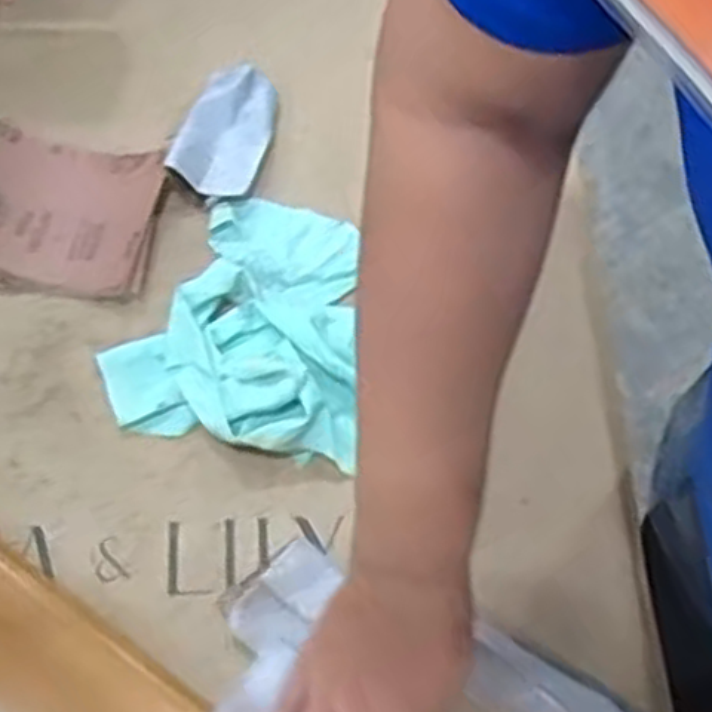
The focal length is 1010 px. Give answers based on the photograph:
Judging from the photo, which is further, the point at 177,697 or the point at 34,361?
the point at 34,361

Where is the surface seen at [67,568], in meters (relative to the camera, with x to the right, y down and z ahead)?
(-0.172, 0.127, 0.588)

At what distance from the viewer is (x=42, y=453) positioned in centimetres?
62.0

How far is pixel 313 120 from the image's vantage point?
71.6cm

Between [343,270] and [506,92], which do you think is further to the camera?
[343,270]

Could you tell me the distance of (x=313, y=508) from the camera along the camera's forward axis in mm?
610

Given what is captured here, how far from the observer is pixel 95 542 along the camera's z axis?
0.59 metres

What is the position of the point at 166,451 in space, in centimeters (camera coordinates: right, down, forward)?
(-11.8, 6.0, 62.1)

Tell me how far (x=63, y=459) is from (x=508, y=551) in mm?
280

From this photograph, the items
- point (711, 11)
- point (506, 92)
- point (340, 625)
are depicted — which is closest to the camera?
point (711, 11)

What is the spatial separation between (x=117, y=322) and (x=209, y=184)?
11.8 cm

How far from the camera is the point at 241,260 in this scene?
672 millimetres

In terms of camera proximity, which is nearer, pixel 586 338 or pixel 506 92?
pixel 506 92

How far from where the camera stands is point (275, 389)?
0.60 meters

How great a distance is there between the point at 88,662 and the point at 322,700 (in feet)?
0.46

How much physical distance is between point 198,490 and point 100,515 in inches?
2.41

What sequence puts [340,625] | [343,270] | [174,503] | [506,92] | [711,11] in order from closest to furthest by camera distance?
[711,11] → [506,92] → [340,625] → [174,503] → [343,270]

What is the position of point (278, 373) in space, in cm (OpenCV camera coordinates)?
(-4.7, 1.0, 60.5)

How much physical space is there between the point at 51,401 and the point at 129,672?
0.632 feet

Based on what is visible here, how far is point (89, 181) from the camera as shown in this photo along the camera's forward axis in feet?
2.31

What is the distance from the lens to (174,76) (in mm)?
830

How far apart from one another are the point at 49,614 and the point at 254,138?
1.185 feet

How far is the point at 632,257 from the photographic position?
1.43m
